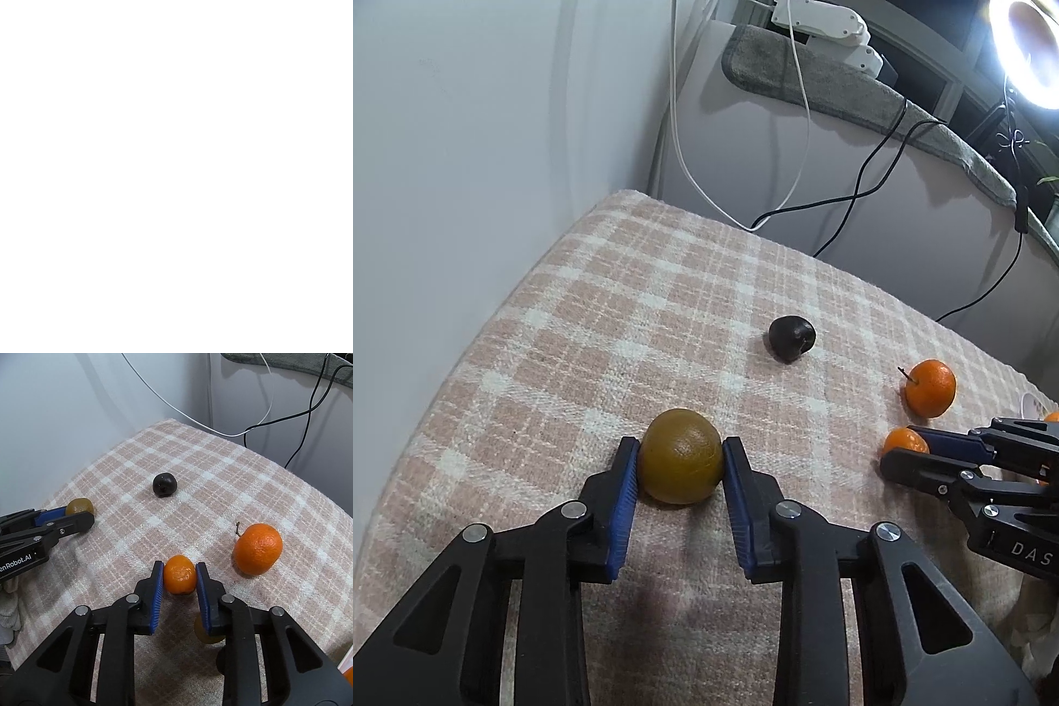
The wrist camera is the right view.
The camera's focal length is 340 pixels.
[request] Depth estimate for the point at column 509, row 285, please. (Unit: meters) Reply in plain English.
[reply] The depth of the point at column 509, row 285 is 0.148 meters.
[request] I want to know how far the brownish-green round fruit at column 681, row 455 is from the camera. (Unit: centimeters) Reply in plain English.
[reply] From where the picture was taken, the brownish-green round fruit at column 681, row 455 is about 10.2 centimeters away.
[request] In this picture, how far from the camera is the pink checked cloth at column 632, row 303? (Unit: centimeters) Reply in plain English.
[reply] The pink checked cloth at column 632, row 303 appears at a camera distance of 17.3 centimeters.
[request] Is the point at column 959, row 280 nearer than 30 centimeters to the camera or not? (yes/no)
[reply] no
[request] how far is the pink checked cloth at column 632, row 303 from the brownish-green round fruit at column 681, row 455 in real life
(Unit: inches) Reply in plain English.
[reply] The vector from the brownish-green round fruit at column 681, row 455 to the pink checked cloth at column 632, row 303 has a length of 3.8 inches.
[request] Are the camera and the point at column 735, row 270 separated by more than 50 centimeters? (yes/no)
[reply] no
